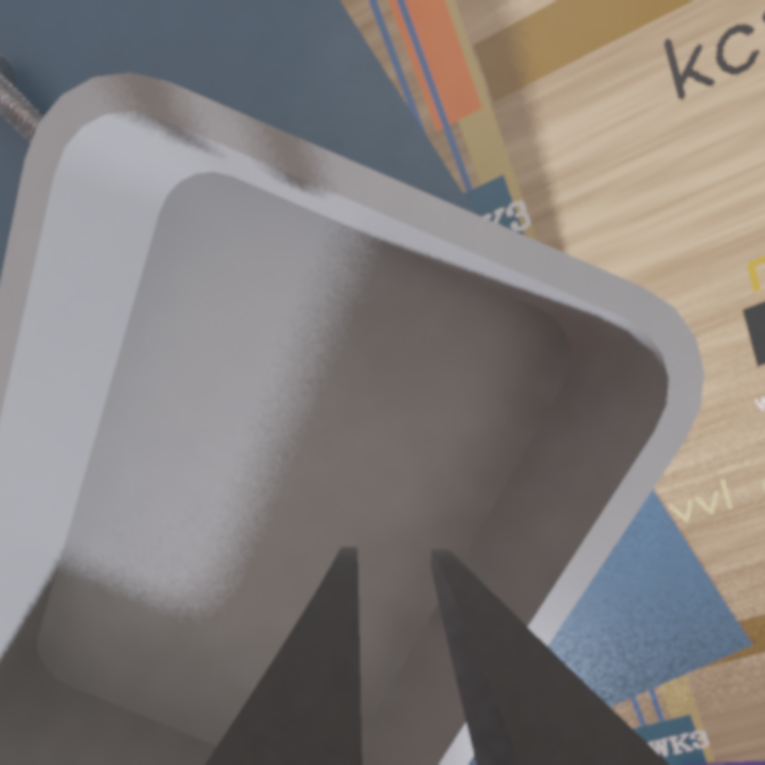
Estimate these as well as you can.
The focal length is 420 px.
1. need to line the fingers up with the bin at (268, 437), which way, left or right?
Going by the photo, left.
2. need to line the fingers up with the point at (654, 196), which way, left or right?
Going by the photo, right.
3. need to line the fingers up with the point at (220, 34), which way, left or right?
Going by the photo, left.
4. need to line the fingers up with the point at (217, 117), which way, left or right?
Going by the photo, left.
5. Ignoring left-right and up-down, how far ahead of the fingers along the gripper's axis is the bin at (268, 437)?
71 mm.
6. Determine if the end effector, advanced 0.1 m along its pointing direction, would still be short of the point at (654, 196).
no
